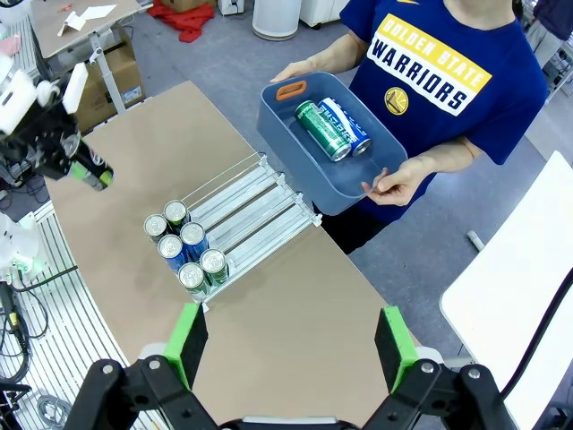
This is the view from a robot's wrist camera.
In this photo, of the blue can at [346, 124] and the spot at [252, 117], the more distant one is the spot at [252, 117].
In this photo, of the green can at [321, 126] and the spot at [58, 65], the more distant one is the spot at [58, 65].
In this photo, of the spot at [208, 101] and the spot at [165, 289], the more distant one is the spot at [208, 101].
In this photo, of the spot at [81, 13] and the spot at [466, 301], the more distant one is the spot at [81, 13].
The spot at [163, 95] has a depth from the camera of 105.4 cm.
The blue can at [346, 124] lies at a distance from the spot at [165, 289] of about 59.6 cm.
